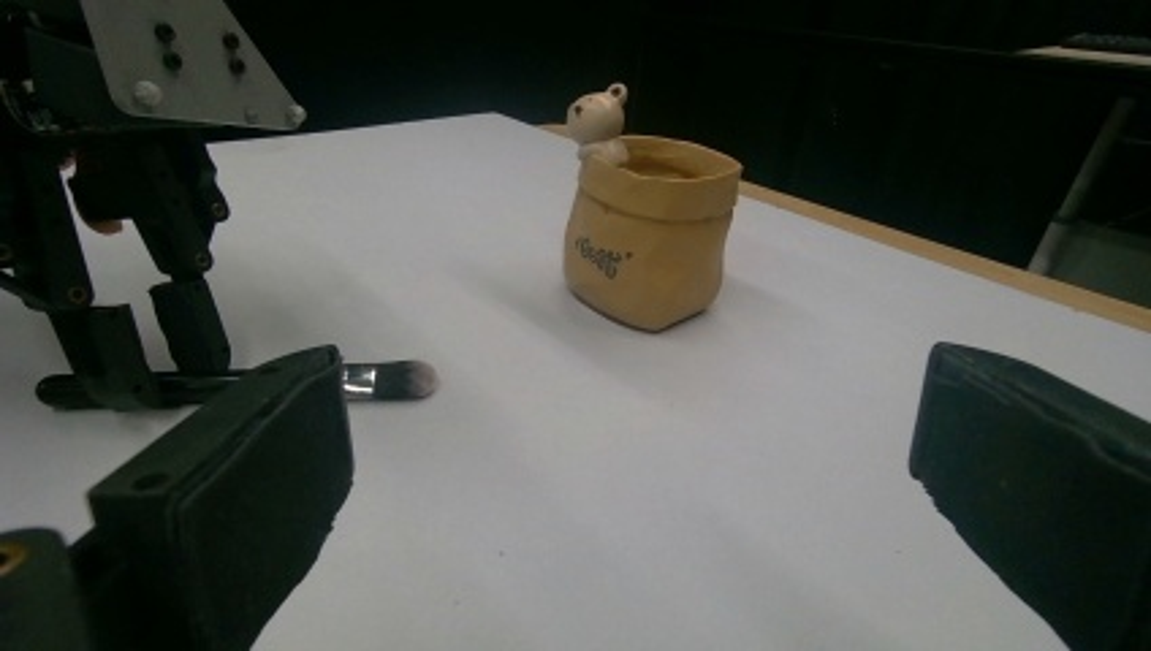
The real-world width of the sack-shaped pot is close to 3.0in.
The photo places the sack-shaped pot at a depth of 10.5in.
